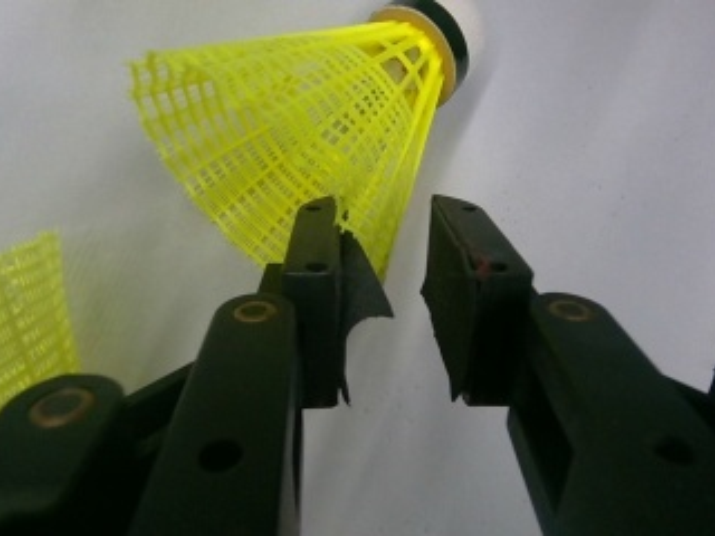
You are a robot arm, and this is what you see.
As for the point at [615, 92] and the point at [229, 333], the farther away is the point at [615, 92].
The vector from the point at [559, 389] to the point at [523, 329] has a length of 16 millimeters.
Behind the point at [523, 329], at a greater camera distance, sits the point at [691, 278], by 70 millimeters.
